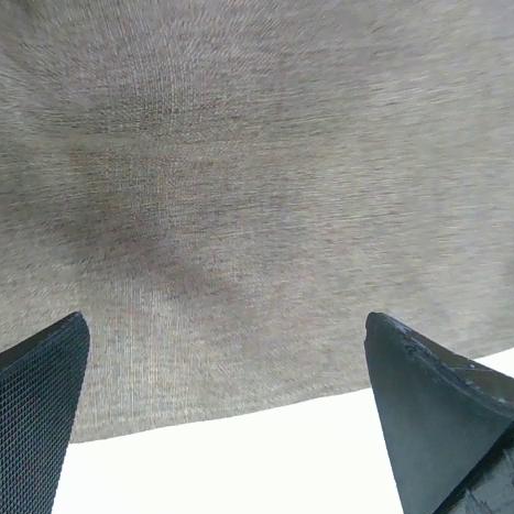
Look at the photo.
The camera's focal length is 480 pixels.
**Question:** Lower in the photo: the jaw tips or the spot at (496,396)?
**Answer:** The spot at (496,396).

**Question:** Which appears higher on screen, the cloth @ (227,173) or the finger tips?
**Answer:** The cloth @ (227,173).

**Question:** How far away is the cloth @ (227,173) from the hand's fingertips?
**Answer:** Approximately 7.3 centimetres.

